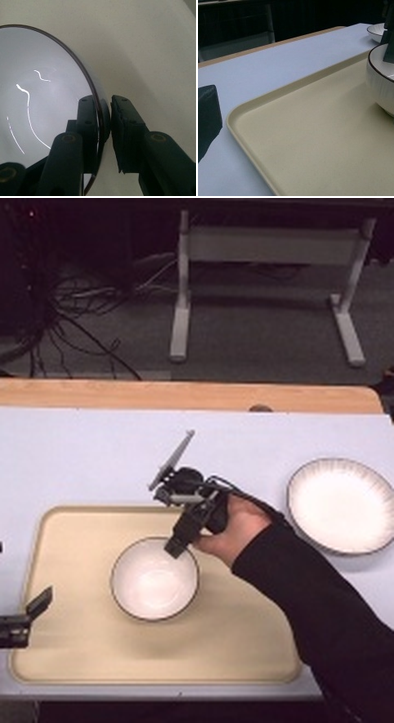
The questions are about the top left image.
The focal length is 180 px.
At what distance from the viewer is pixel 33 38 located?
0.297 ft

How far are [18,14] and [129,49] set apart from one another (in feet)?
0.374

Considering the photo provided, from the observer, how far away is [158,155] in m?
0.059

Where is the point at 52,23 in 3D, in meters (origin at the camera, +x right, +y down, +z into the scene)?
(-0.042, -0.070, 0.163)

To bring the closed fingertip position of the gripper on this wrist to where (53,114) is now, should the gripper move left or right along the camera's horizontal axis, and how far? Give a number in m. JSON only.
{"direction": "left", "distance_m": 0.036}

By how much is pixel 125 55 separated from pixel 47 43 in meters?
0.076

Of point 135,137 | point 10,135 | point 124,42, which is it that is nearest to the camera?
point 135,137

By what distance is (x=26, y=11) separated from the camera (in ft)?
0.550

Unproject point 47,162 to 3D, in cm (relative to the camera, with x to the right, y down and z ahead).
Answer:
(-1.6, 2.0, 5.6)

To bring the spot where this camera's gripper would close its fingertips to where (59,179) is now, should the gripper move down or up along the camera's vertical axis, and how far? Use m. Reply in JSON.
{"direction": "down", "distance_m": 0.016}

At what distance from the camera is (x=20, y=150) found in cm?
13.3

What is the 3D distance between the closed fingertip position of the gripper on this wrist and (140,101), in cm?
4.9

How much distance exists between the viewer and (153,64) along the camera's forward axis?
0.479 feet

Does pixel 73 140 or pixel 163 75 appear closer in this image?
pixel 73 140

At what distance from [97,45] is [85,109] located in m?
0.088

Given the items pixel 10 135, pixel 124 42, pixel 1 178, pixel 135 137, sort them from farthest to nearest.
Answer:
1. pixel 124 42
2. pixel 10 135
3. pixel 135 137
4. pixel 1 178

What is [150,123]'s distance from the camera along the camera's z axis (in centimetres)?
14.8

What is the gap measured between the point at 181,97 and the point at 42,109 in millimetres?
107

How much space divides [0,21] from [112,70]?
0.125 meters

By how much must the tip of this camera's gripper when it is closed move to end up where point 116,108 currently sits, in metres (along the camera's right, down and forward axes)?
(0.007, -0.001, -0.021)

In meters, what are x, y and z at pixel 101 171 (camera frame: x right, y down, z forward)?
(0.003, 0.065, 0.157)

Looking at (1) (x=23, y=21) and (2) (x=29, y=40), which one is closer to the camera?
(2) (x=29, y=40)

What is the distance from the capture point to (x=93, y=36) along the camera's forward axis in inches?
6.11

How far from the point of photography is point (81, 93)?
5.07 inches

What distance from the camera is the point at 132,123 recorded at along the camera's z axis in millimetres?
75

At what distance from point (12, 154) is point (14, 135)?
0.015 metres

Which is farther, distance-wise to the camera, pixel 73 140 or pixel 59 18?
pixel 59 18
